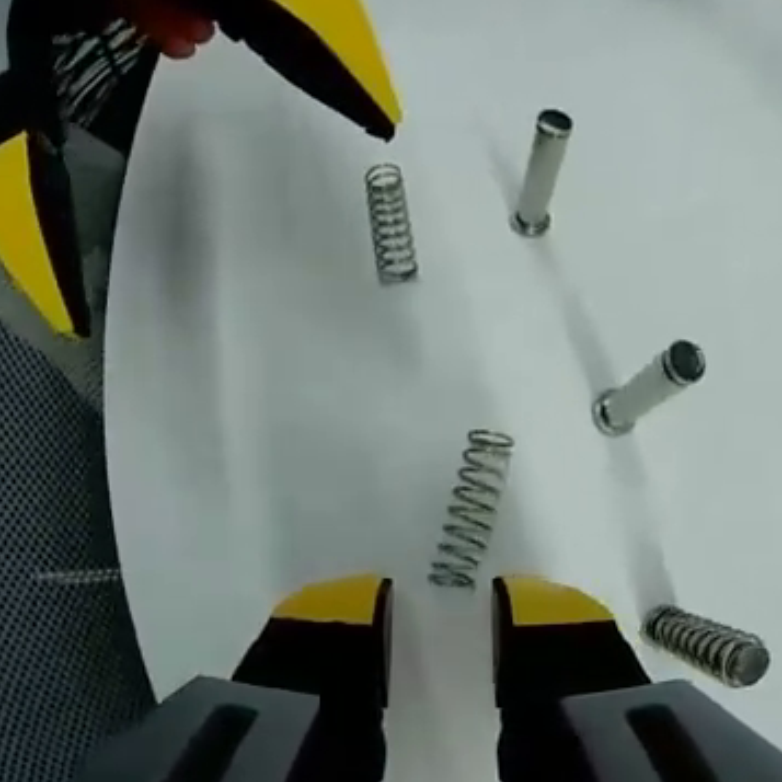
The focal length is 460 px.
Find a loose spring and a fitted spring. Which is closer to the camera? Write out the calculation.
Loose spring: at (472, 504), depth ≈ 15.1 cm
Fitted spring: at (693, 636), depth ≈ 10.7 cm
Depths: 10.7 < 15.1
Closer to the camera: fitted spring
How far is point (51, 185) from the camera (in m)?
0.073
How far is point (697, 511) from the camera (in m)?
0.145
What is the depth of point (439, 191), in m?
0.192
